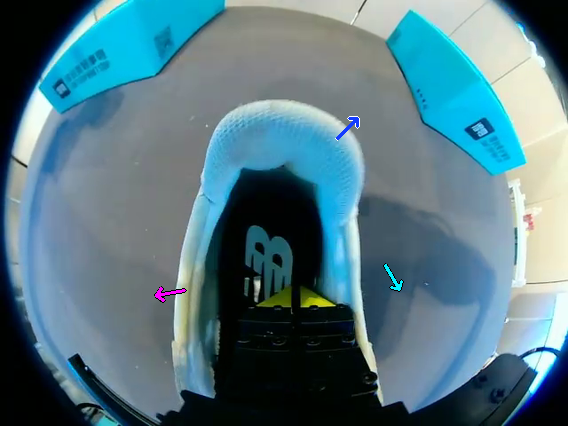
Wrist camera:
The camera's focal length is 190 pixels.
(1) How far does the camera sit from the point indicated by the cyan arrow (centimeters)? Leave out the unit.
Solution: 17.0
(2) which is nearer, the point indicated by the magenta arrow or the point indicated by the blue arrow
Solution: point indicated by the magenta arrow
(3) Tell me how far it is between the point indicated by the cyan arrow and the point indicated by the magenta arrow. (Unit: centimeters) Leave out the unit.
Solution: 24.0
